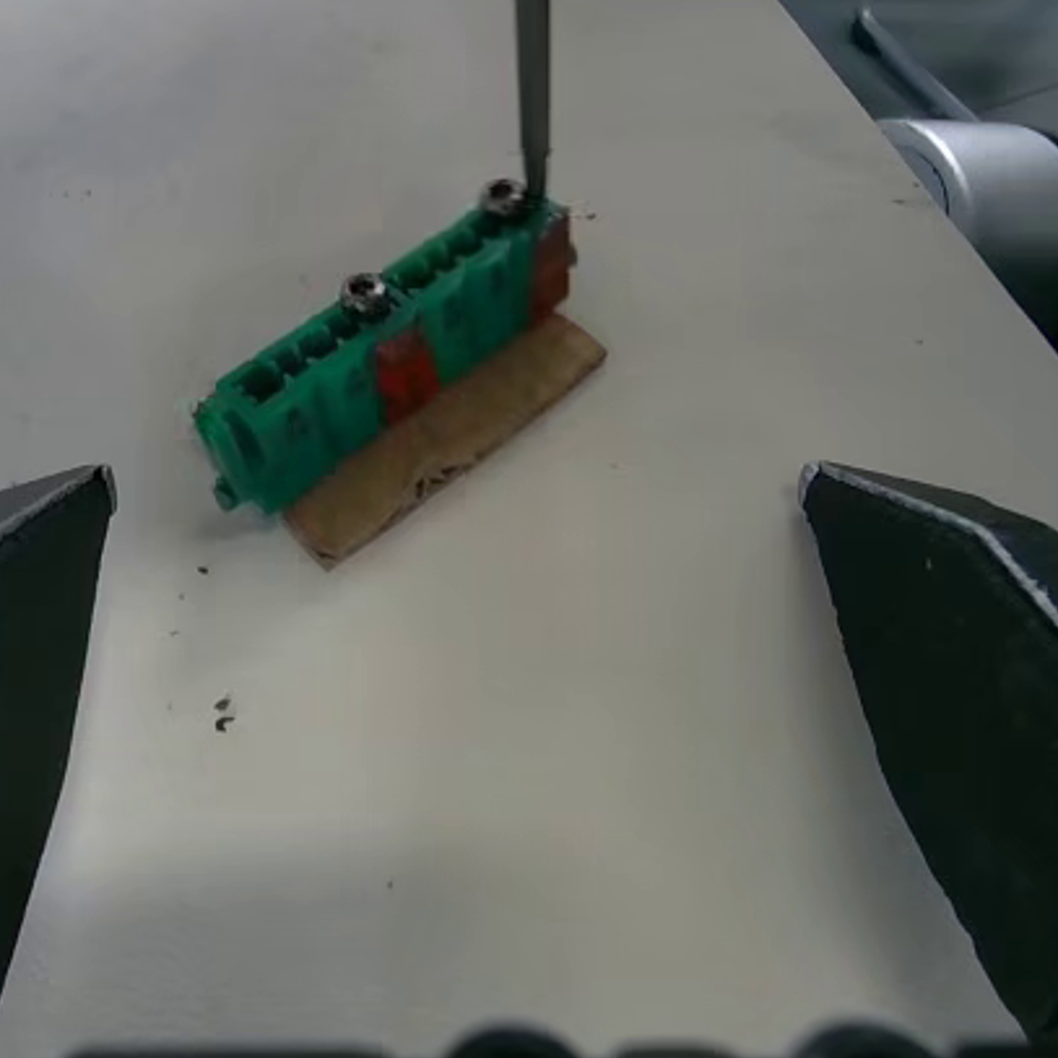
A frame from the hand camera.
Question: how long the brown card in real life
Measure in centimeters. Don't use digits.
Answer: Four centimetres.

